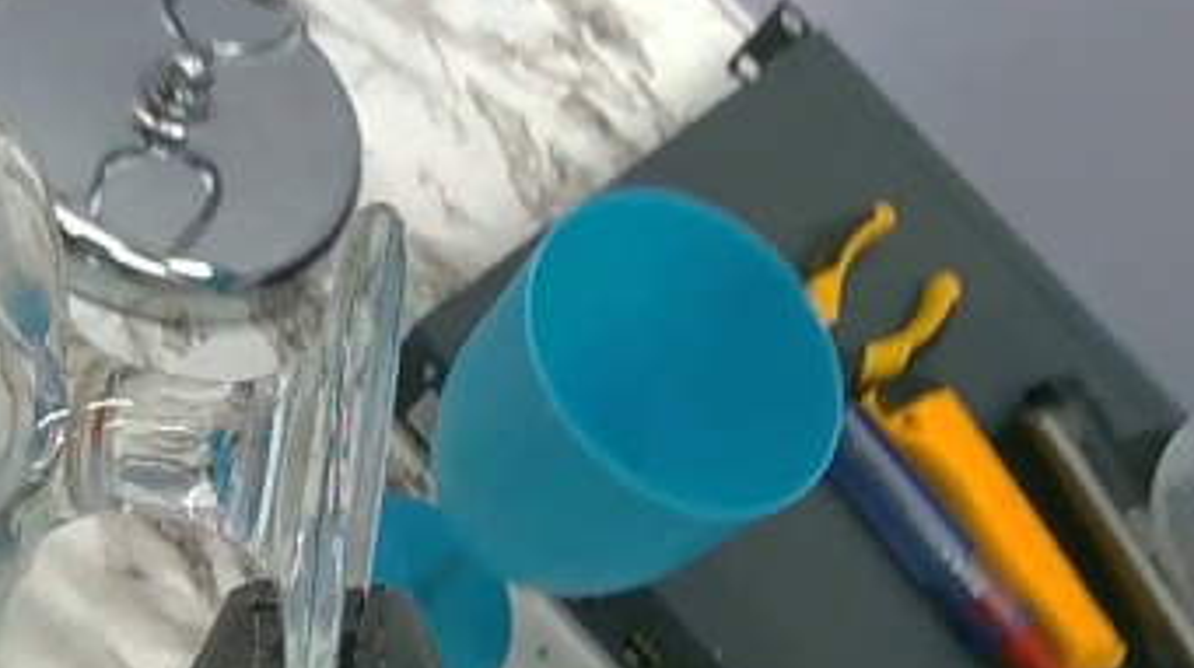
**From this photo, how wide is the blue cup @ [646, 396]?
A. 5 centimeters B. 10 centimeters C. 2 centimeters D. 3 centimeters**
B

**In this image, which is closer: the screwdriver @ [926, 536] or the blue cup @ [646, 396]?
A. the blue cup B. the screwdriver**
A

